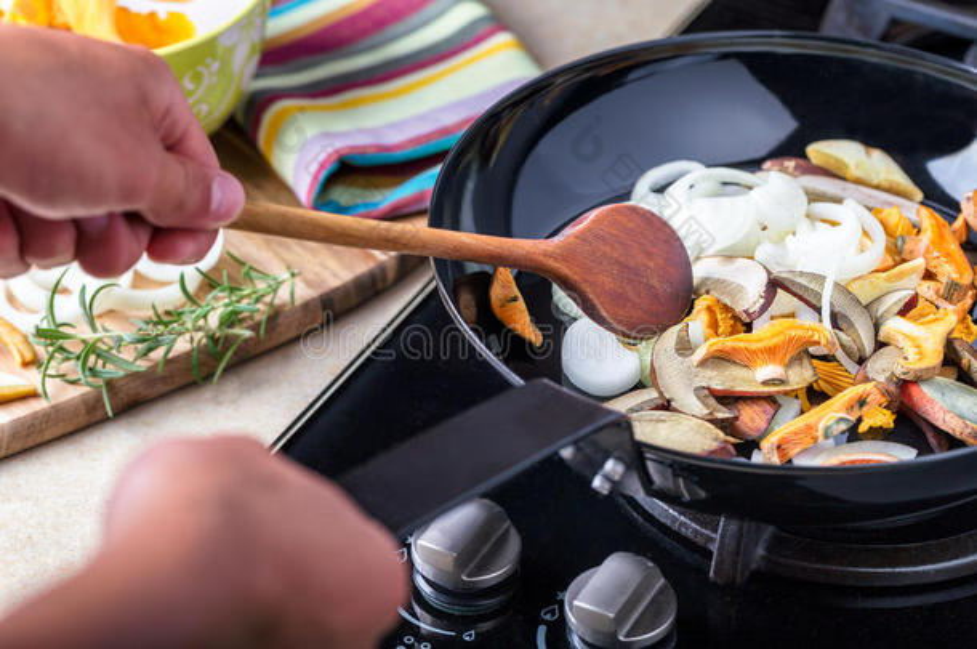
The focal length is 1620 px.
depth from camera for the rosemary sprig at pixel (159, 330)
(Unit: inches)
30.3 inches, roughly.

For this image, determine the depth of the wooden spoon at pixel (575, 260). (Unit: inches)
28.6 inches.

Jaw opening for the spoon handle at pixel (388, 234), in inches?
roughly 0.4 inches

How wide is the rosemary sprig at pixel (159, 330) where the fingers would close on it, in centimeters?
Around 4.1 centimeters, I'd say.

